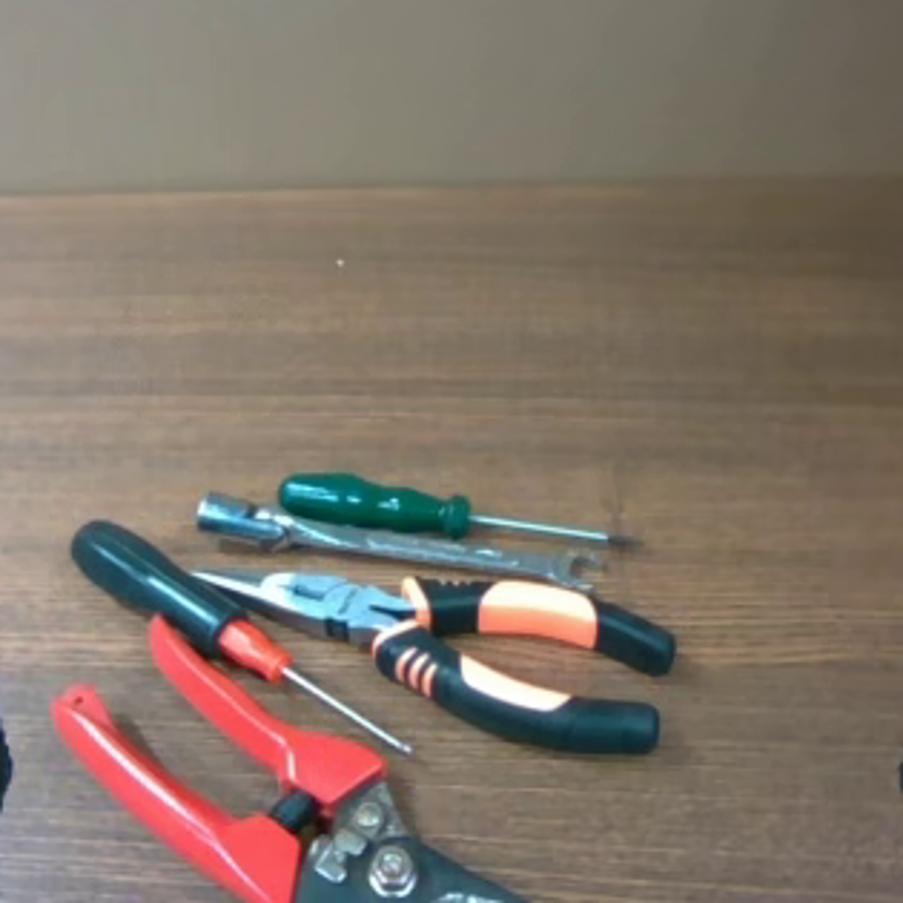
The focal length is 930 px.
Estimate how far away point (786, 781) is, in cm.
26.6
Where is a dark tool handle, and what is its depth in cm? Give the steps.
Position in the image: (560, 720)
Opposite edges: (372, 650), (651, 747)
Span in pixels = sqrt((651 - 372)^2 + (747 - 650)^2) = 295 px
Actual span ≈ 8.9 cm
Distance = focal length * actual span / span in pixels = 930 * 8.9 / 295 = 28.1 cm
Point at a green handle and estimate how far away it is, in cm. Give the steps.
Position in the image: (319, 497)
Opposite edges: (279, 488), (469, 519)
Span in pixels = sqrt((469 - 279)^2 + (519 - 488)^2) = 193 px
Actual span ≈ 7.1 cm
Distance = focal length * actual span / span in pixels = 930 * 7.1 / 193 = 34.2 cm
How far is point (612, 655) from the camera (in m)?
0.301
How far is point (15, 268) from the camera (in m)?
0.530
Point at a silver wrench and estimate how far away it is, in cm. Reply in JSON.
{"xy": [227, 517], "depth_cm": 34.3}
